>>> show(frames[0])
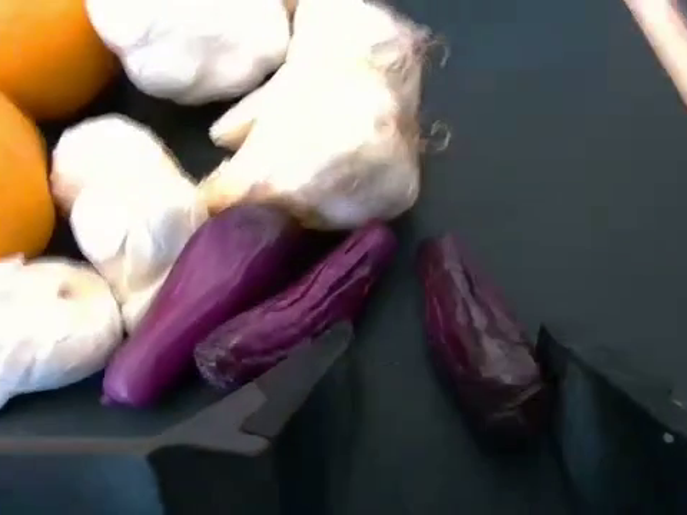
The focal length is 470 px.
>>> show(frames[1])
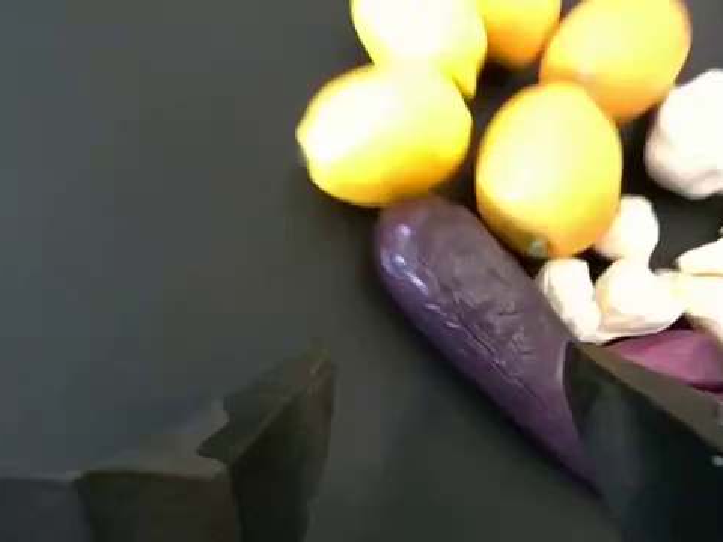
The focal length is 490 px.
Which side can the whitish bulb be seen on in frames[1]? Right.
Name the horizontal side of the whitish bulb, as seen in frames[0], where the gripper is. Right.
